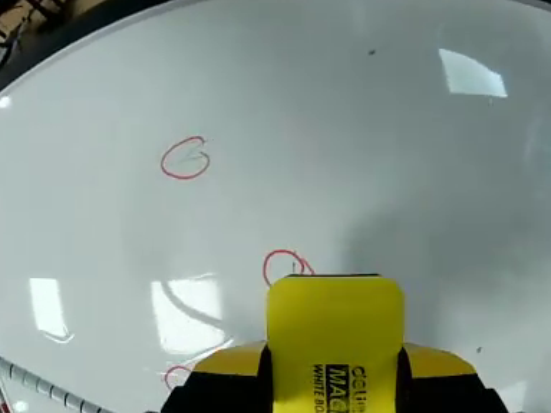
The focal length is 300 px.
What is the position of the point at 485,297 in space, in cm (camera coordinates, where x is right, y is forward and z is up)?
(13.7, 15.8, -6.1)

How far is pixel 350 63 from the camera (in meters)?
0.192

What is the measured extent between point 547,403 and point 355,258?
22.2 centimetres

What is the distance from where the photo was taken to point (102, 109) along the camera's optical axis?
0.224 metres

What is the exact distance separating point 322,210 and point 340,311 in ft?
0.323

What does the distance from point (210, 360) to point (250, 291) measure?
99mm

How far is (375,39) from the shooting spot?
0.627 feet

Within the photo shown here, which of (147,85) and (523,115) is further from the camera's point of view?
(147,85)

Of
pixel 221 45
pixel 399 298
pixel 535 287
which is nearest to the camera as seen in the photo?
pixel 399 298

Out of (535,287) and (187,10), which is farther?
(187,10)

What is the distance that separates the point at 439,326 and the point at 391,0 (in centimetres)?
25.2

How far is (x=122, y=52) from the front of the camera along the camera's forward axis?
229 mm

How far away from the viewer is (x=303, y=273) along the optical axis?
18.1 centimetres

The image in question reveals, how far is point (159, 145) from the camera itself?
0.208 meters

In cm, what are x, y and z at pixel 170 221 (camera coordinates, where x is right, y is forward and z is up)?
(-7.3, 20.0, -1.0)

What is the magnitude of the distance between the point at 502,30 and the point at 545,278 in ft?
0.703

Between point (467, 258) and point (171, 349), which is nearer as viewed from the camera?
point (467, 258)

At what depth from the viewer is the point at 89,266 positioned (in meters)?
0.209

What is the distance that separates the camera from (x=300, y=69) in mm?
197

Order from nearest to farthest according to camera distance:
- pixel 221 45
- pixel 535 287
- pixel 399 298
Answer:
pixel 399 298, pixel 535 287, pixel 221 45

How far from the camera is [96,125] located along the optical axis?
0.731ft

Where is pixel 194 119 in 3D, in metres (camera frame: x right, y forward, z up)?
(-0.060, 0.206, 0.061)

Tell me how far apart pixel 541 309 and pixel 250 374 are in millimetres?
213
